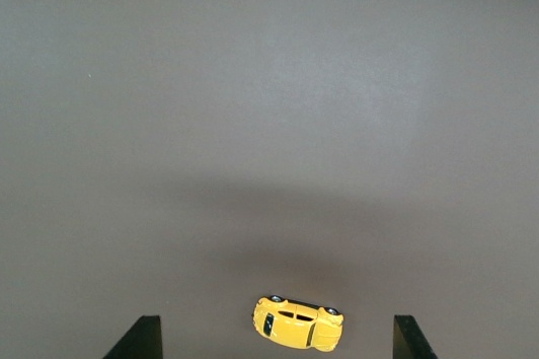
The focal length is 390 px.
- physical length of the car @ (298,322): 0.105 m
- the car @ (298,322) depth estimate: 0.440 m
